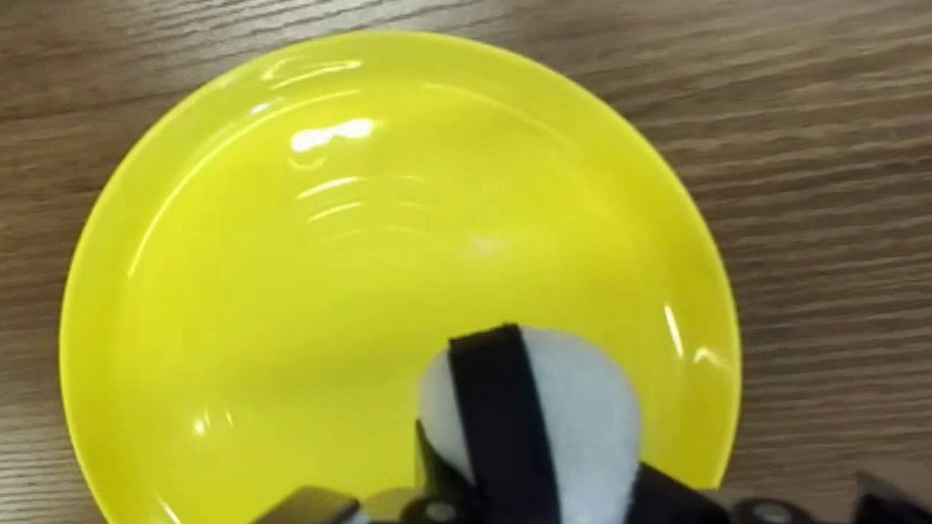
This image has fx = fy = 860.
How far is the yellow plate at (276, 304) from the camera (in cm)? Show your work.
Physical size ≈ 18.5 cm
Opposite edges: (58, 344), (707, 229)
Size in pixels = √((707 − 58)² + (344 − 229)²) = 659 px
Distance = focal length × physical size / size in pixels = 860 × 18.5 / 659 = 24.1 cm
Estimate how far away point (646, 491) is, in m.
0.153
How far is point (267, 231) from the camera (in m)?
0.257
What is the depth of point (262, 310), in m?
0.264
